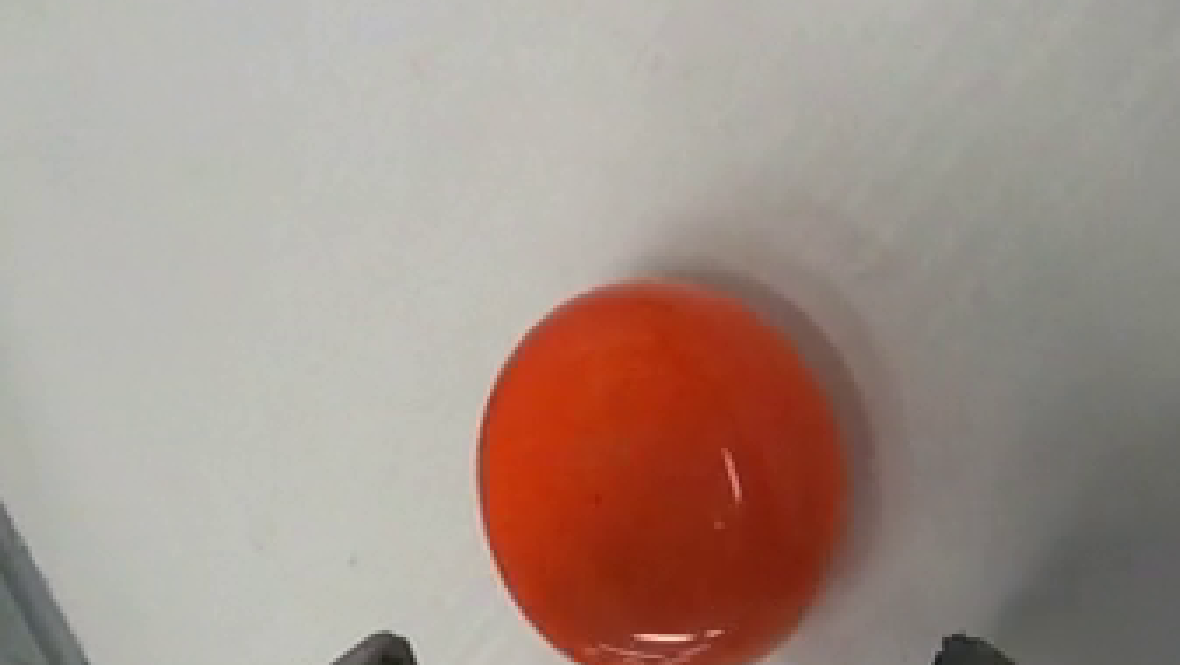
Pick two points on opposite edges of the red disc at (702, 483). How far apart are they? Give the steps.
True size ≈ 4.6 cm
Opposite edges: (481, 483), (845, 483)
Size in pixels = 845 − 481 = 364 px
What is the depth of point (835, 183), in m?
0.16
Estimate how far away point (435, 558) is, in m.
0.21
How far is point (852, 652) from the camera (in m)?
0.17
